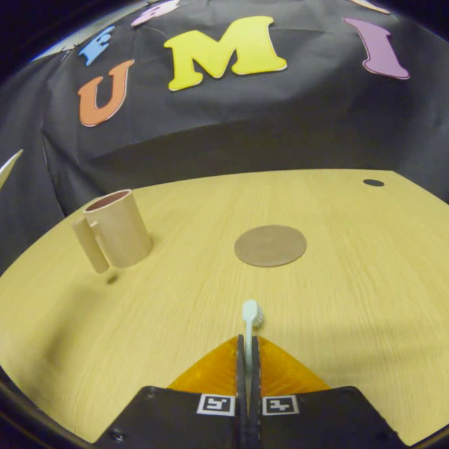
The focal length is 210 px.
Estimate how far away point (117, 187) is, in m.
0.636
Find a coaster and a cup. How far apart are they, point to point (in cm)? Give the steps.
Coaster: at (270, 244), depth ≈ 25.4 cm
Cup: at (114, 228), depth ≈ 21.5 cm
Gap in the image plane ≈ 18.7 cm
Depth gap = 25.4 - 21.5 = 3.9 cm
Distance = √(gap in the image plane² + depth gap²) = √(18.7² + 3.9²) = 19.1 cm
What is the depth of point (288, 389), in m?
0.077
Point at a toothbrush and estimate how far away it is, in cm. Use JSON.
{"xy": [250, 316], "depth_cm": 15.1}
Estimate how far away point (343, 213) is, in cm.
30.4
